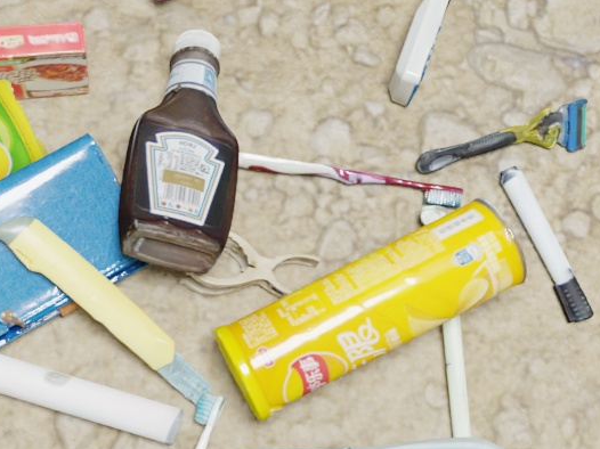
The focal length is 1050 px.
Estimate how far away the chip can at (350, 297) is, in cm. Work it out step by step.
Edges: (232, 377), (513, 238)
True size across the line of sight ≈ 21.9 cm
Size in pixels = sqrt((513 - 232)^2 + (377 - 238)^2) = 313 px
Distance = focal length * true size / size in pixels = 1050 * 21.9 / 313 = 73.5 cm
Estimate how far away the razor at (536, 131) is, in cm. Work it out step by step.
Edges: (418, 172), (587, 121)
True size across the line of sight ≈ 13.8 cm
Size in pixels = sqrt((587 - 418)^2 + (172 - 121)^2) = 177 px
Distance = focal length * true size / size in pixels = 1050 * 13.8 / 177 = 81.9 cm
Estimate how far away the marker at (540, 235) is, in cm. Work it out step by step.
Edges: (508, 169), (583, 321)
True size across the line of sight ≈ 13.0 cm
Size in pixels = sqrt((583 - 508)^2 + (321 - 169)^2) = 169 px
Distance = focal length * true size / size in pixels = 1050 * 13.0 / 169 = 80.8 cm
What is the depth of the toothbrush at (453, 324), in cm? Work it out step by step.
Edges: (434, 204), (456, 437)
True size across the line of sight ≈ 17.3 cm
Size in pixels = sqrt((456 - 434)^2 + (437 - 204)^2) = 234 px
Distance = focal length * true size / size in pixels = 1050 * 17.3 / 234 = 77.6 cm
